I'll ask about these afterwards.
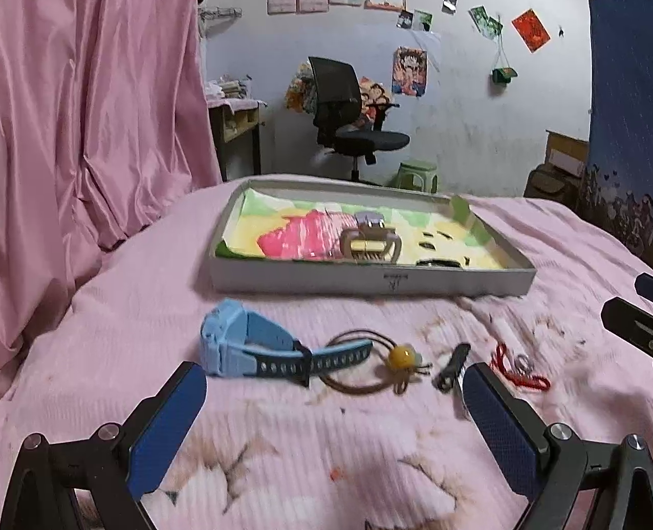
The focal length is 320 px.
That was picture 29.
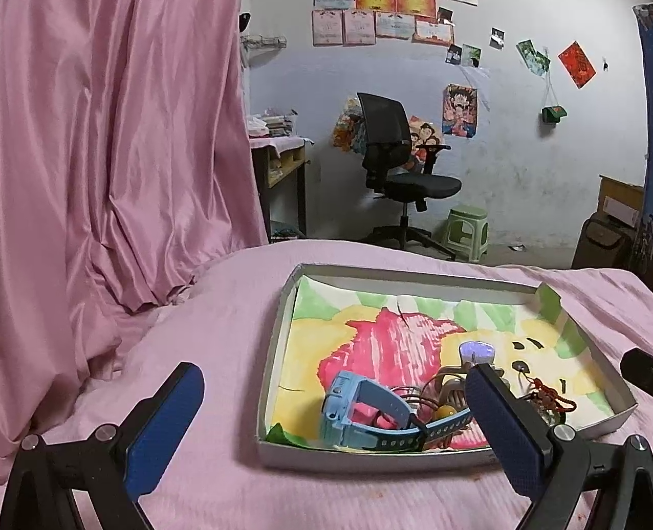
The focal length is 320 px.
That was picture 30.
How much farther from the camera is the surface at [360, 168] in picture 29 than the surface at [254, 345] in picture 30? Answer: 191.0 cm.
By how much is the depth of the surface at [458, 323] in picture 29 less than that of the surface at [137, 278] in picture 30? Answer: 31.2 cm.
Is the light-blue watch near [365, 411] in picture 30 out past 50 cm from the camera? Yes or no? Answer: No.
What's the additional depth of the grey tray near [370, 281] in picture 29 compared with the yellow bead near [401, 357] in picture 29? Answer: Around 8.3 cm.
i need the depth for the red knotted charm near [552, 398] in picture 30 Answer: Around 21.3 cm.
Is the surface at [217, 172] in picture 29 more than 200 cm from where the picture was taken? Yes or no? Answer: No.
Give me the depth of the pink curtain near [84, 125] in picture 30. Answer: Around 35.6 cm.
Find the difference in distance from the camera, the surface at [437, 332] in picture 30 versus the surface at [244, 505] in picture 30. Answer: Around 18.1 cm.
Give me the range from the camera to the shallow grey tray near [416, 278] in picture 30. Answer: Around 39.3 cm.
